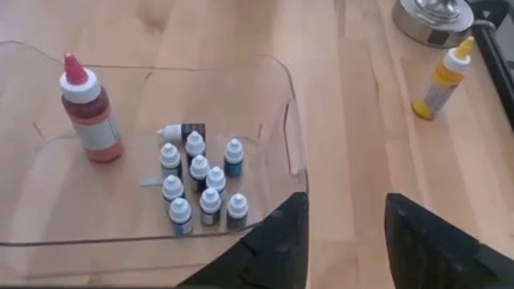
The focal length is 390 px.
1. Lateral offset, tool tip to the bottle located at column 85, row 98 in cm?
Left 19.2 cm.
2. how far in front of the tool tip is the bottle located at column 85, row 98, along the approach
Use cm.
20.7 cm.
